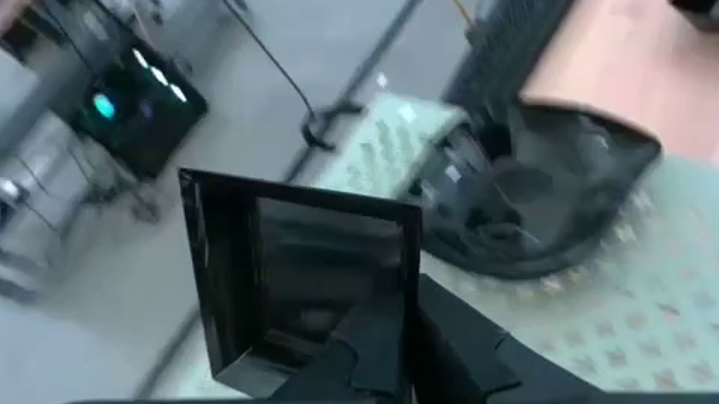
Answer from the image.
Prompt: Ranking the square black mini plate located at (x=303, y=284) and the wavy-rimmed black plate located at (x=544, y=186) by distance from the camera, which comes out farther?
Response: The wavy-rimmed black plate.

Prompt: Ranking the surface at (x=508, y=272) and the surface at (x=204, y=256) by distance from the camera, which comes out farther?
Response: The surface at (x=508, y=272).

Prompt: Ranking the surface at (x=5, y=290) and the surface at (x=242, y=15) by distance from the camera, which comes out farther?
Response: The surface at (x=242, y=15).

Prompt: Ranking the surface at (x=116, y=320) and the surface at (x=36, y=313) by distance from the camera, which comes out farther?
Response: The surface at (x=36, y=313).

